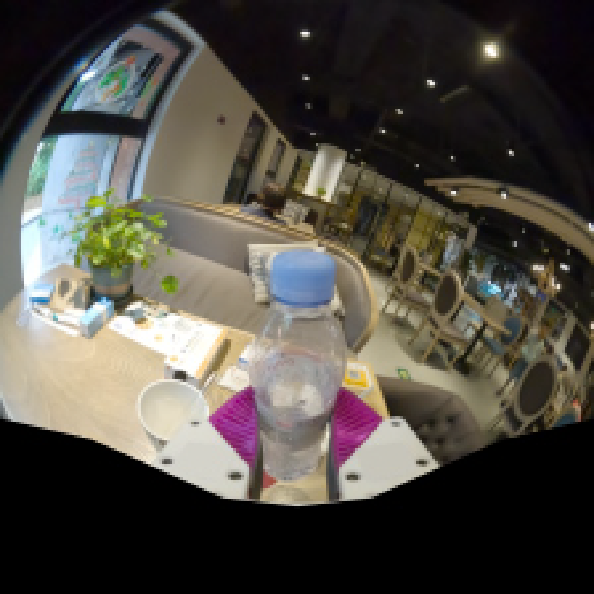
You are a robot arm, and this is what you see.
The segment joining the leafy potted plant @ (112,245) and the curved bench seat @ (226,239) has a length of 1.02 m.
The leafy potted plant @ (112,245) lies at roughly 0.41 m from the camera.
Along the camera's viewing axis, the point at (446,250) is 5.85 m out.
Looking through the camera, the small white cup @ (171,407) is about 0.25 m away.
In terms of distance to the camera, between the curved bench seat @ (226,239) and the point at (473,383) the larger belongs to the point at (473,383).
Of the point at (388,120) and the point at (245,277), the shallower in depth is the point at (245,277).
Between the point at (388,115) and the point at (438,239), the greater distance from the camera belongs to the point at (438,239).
